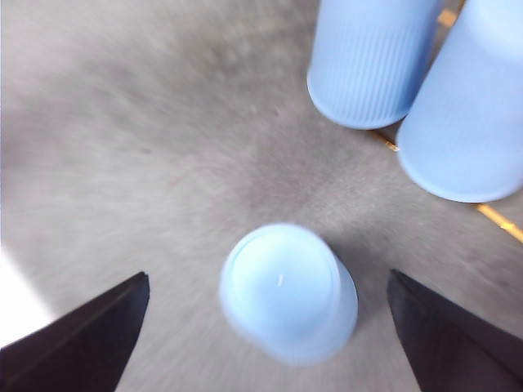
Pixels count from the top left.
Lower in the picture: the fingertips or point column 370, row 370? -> point column 370, row 370
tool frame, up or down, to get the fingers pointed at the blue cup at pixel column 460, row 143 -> up
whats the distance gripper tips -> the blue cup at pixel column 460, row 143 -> 0.134 metres
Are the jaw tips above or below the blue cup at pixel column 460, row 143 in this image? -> below
